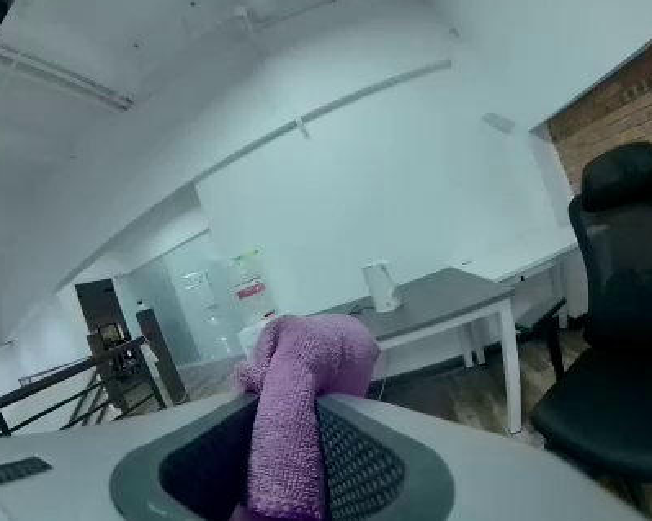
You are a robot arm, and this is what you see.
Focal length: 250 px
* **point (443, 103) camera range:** 159 cm
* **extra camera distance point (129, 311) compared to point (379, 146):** 260 cm
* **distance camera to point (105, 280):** 394 cm
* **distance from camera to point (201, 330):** 416 cm
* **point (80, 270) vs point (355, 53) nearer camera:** Point (355, 53)
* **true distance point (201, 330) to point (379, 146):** 425 cm
